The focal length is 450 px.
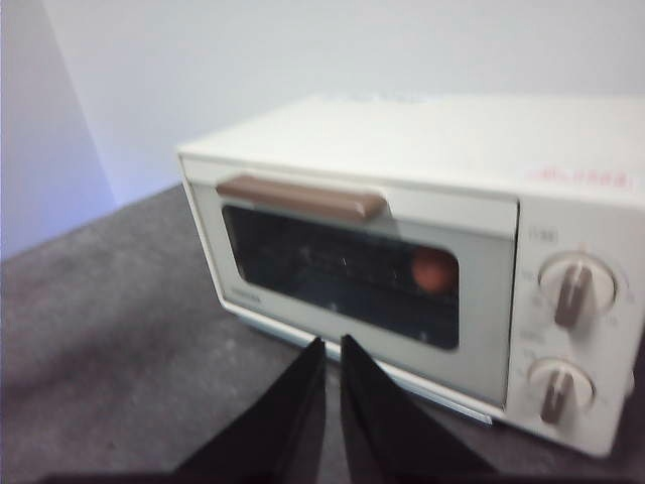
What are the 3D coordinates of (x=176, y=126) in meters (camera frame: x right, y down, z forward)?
(-0.323, -0.240, 0.960)

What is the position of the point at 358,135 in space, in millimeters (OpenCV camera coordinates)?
(22, -84, 362)

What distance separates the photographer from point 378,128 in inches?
14.67

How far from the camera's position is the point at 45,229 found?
3.456 feet

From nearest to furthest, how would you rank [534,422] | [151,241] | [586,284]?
[586,284]
[534,422]
[151,241]

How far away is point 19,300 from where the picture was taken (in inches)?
23.87

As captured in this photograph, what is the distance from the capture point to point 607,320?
0.788 ft

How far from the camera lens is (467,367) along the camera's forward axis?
12.60 inches

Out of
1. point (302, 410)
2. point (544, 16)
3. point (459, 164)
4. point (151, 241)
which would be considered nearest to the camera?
point (302, 410)

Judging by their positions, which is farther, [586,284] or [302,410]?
[586,284]

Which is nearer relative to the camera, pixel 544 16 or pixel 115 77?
pixel 544 16

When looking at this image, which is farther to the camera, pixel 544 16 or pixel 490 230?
pixel 544 16

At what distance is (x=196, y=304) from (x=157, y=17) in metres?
0.597

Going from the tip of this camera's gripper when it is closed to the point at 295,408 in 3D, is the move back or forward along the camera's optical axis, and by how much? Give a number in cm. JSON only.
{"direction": "back", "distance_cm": 4.0}

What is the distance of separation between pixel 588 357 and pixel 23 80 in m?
1.123

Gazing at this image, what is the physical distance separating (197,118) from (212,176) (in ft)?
1.952

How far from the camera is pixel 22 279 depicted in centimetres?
65.8

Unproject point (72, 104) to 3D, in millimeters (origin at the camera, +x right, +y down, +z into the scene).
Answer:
(-588, -310, 1039)

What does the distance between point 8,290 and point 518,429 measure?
66.2 centimetres

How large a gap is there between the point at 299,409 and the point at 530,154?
247 millimetres

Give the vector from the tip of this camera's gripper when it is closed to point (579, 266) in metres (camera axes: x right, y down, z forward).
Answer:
(0.126, -0.016, 0.109)

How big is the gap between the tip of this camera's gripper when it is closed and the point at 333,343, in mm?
286

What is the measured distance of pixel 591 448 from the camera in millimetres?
285

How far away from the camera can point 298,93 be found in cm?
78.2

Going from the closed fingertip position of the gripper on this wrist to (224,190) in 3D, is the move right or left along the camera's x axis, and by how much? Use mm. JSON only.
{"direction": "left", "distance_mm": 82}

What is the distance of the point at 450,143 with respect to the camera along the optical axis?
0.316 meters

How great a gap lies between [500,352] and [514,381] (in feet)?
0.070
